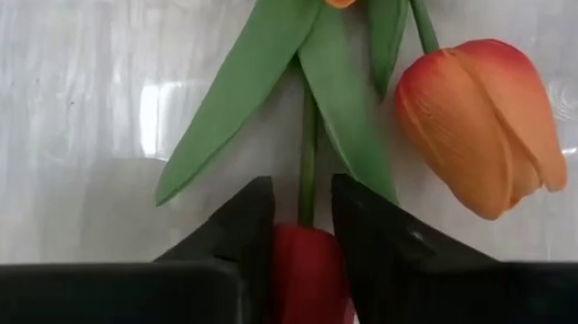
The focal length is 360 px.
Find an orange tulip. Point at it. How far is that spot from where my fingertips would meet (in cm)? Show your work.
Where the fingertips would meet: pixel (300, 192), depth ≈ 11.0 cm
Orange tulip: pixel (482, 126), depth ≈ 8.7 cm
Forward = object depth - fingertip depth = 8.7 - 11.0 = -2.3 cm
Right of the fingertips ≈ 4.3 cm
Down from the fingertips ≈ -2.0 cm
Straight-line distance = √(forward² + right² + down²) = √((-2.3)² + 4.3² + (-2.0)²) = 5.3 cm
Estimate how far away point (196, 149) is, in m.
0.096
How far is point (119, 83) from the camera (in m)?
0.107
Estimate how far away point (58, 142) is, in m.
0.106
